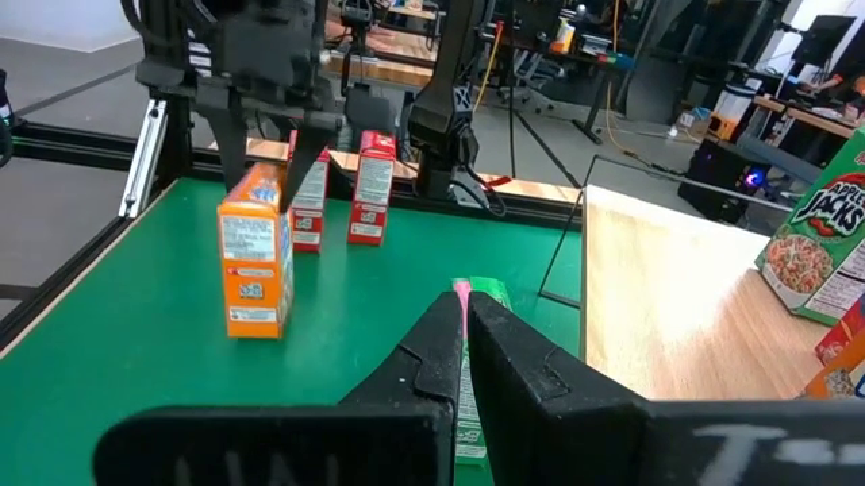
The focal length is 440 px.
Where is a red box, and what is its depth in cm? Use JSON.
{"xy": [368, 222], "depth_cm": 52.7}
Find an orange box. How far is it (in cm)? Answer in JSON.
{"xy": [253, 224], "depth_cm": 31.6}
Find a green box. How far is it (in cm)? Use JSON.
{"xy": [808, 262], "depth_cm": 30.6}
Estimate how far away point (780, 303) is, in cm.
32.1
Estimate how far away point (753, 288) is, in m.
0.334
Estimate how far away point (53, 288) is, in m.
0.388
